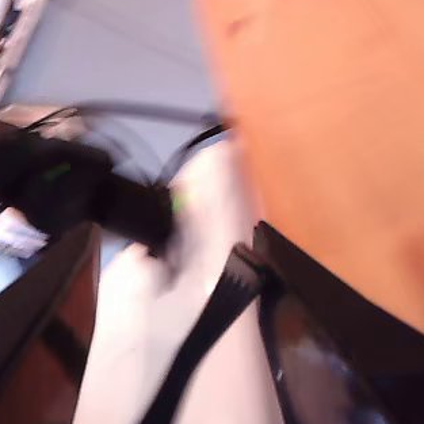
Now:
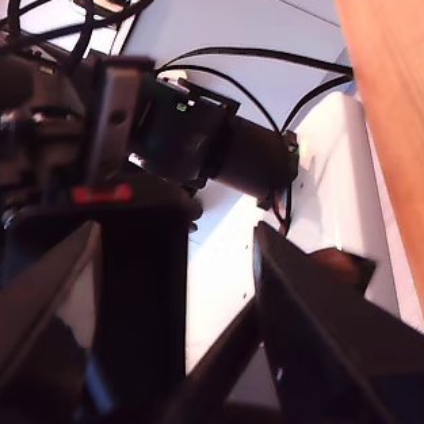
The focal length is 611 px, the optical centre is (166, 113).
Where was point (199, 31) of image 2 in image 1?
[75, 80]
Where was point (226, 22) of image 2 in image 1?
[102, 71]
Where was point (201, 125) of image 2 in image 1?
[79, 184]
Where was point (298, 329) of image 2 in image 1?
on the gripper
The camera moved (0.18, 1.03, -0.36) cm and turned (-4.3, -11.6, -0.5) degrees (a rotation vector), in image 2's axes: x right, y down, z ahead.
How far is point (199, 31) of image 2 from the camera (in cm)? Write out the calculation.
Same point in image 1: (75, 80)
Lens distortion: small
Corrected for the turn = (75, 80) rotated by (4.3, 11.6, 0.5) degrees = (200, 34)
Disparity in y = 34 - 31 = 3 px, too small to triangulate
Depth by eye ≈ 222.4 cm
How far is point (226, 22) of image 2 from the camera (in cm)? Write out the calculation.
Same point in image 1: (102, 71)
Lens distortion: small
Corrected for the turn = (102, 71) rotated by (4.3, 11.6, 0.5) degrees = (227, 24)
Disparity in y = 24 - 22 = 2 px, too small to triangulate
Depth by eye ≈ 219.4 cm
